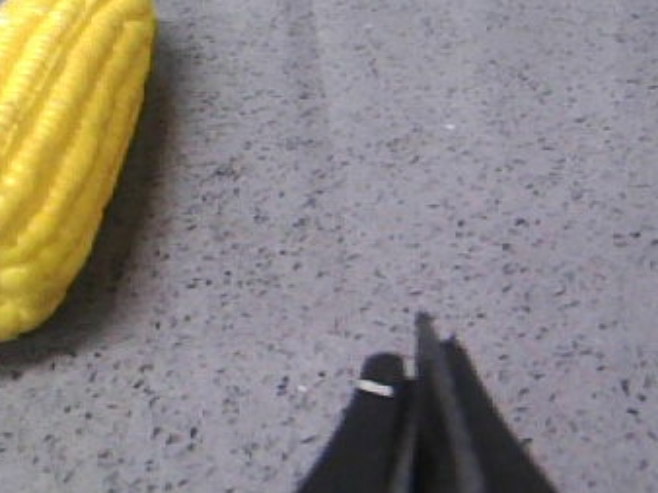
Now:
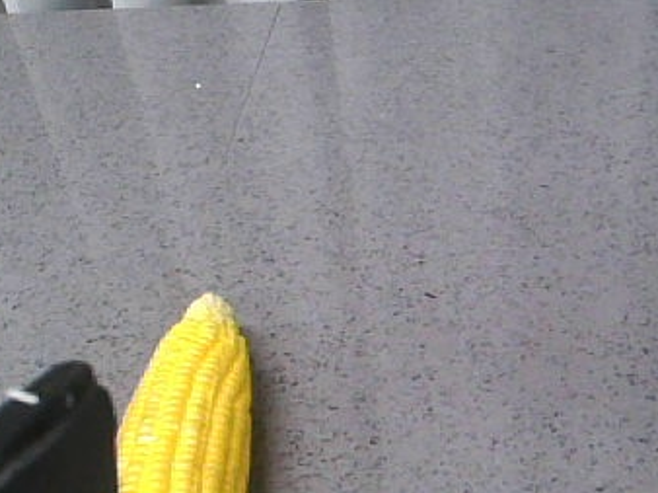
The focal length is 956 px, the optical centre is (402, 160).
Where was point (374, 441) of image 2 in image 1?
[305, 96]
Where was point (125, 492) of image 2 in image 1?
out of view
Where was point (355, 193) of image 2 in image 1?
out of view
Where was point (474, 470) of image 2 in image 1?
[425, 113]
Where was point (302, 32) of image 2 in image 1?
out of view
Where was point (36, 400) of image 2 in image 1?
on the gripper
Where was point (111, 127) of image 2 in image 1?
out of view
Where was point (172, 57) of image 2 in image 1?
out of view
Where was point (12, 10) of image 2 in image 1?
out of view
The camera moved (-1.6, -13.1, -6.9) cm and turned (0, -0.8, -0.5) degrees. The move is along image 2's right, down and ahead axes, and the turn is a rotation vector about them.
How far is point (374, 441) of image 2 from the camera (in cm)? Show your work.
Match in image 1: (305, 96)
Lens distortion: small
Corrected for the turn = (305, 96) rotated by (0, 0.8, 0.5) degrees = (319, 95)
Parallax in y = 95 - 441 = -346 px
Pixels from centre = 95 - 160 = -65 px
Depth = (focal length * move down - pixels from centre * move ahead) / parallax = (956 * (-13.1) - (-65) * (-6.9)) / (-346) = (-12523.6 - 448.5) / (-346) = -12972.1 / (-346) = 37.5 cm
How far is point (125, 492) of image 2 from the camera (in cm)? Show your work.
Match in image 1: out of view, so can't triangulate
Depth by eye: about 30.7 cm
